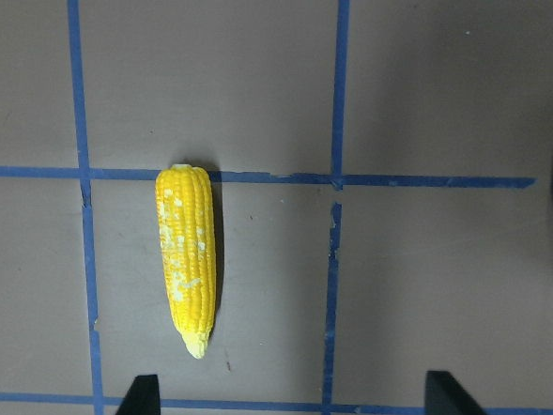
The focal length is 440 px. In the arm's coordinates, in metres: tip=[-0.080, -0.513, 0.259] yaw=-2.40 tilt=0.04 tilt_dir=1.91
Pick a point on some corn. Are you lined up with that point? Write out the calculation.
Corn: at (184, 201)
Spot straight below the gripper: (274, 244)
Gap right in the image: about -0.076 m
Gap up in the image: about 0.048 m
Image right, in the arm's axes = (cos(yaw), sin(yaw)) = (cos(-2.40), sin(-2.40)) = (-0.737, -0.675)
Image up, in the arm's axes = (-sin(yaw), cos(yaw)) = (0.675, -0.737)
Move = gap right * image right + gap up * image up = -0.076 * (-0.737, -0.675) + 0.048 * (0.675, -0.737) = (0.088, 0.016) m
Target = tip + move = (-0.080, -0.513) + (0.088, 0.016) = (0.008, -0.497) m
Distance to move = sqrt(0.088^2 + 0.016^2) = 0.089 m
Lined up (within 0.02 m)? 0.089 >= 0.02, so no
